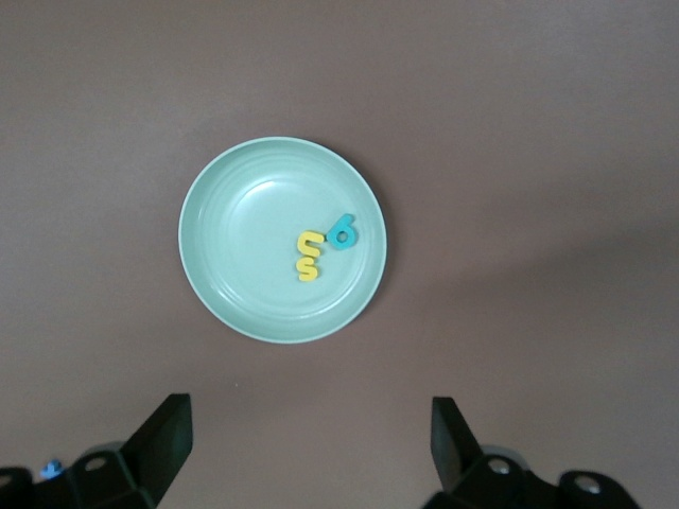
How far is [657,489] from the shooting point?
17.20 inches

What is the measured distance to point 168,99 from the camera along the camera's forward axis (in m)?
0.39

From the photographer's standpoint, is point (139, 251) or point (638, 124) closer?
point (638, 124)

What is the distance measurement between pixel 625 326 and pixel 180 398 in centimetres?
42.1

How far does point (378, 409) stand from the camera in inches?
17.55

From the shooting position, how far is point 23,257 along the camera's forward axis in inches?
17.36

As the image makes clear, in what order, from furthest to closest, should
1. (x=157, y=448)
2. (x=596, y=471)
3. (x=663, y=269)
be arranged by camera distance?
(x=596, y=471), (x=663, y=269), (x=157, y=448)

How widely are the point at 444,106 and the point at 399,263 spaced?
5.94 inches

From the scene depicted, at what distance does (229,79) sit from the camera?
379mm

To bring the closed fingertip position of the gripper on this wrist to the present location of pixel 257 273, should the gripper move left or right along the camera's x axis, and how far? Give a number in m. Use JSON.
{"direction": "left", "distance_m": 0.075}

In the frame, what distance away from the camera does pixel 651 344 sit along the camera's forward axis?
15.76 inches

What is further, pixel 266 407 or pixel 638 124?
pixel 266 407

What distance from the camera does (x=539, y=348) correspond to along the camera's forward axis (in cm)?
41.2

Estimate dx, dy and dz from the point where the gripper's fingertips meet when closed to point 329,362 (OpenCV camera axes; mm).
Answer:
(-3, 53, 274)

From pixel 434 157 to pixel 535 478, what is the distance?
12.31 inches

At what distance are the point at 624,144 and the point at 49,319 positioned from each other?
611mm

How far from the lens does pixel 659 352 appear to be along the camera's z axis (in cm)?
40.2

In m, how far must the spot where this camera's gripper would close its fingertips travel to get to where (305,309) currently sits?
0.26

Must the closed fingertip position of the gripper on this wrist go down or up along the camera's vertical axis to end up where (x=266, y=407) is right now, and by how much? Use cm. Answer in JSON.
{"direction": "down", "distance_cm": 11.0}

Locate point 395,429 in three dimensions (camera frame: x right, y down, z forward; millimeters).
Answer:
(58, 191, 449)

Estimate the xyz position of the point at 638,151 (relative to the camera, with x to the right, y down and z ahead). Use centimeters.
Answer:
(26.3, -9.3, 36.1)

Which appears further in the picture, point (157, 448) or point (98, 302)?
point (98, 302)

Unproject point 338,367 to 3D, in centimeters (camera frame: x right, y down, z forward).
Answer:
(-0.3, 11.9, 43.8)

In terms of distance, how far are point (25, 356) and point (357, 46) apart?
0.50m

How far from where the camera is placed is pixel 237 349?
0.45m

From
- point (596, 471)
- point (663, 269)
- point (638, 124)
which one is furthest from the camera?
point (596, 471)

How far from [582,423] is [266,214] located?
39.3cm
